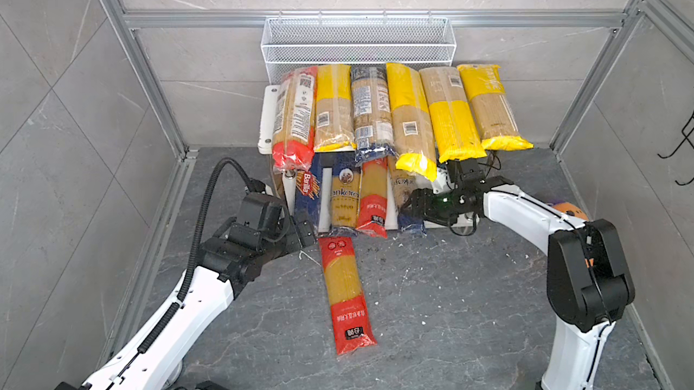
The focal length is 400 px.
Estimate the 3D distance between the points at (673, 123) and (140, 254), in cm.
130.0
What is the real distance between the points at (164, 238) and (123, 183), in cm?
17.7
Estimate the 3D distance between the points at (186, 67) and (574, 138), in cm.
115.1
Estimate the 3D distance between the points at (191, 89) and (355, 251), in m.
0.642
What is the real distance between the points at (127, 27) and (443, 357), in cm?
103.9
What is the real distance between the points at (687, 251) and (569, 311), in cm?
47.9
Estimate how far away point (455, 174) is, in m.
0.797
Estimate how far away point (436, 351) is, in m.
0.848
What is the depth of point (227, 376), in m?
0.812
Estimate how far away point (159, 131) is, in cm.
116.8
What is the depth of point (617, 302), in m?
0.529
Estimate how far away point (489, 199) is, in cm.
69.6
